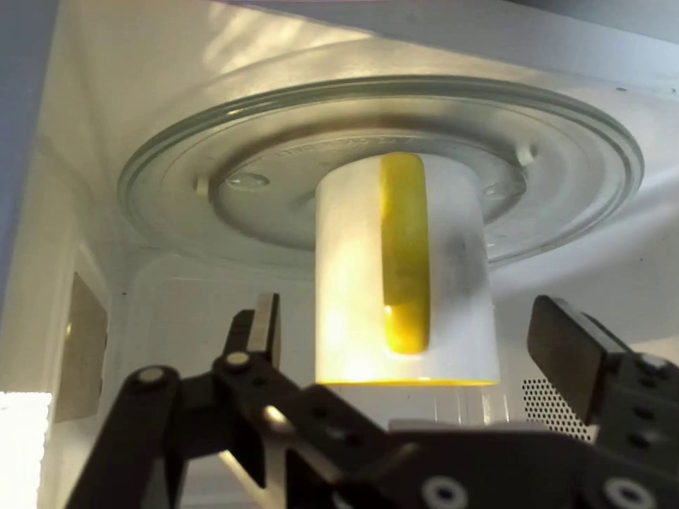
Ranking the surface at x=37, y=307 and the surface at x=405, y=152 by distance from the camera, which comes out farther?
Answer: The surface at x=405, y=152 sits farther back.
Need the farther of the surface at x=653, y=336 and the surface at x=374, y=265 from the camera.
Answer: The surface at x=653, y=336 is the more distant one.
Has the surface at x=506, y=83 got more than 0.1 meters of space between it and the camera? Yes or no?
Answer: yes
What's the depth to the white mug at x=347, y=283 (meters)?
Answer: 0.212 meters or so.
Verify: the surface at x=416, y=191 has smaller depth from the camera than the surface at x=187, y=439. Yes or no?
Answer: no
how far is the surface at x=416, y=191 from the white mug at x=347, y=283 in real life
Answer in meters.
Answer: Roughly 0.050 meters in a straight line.
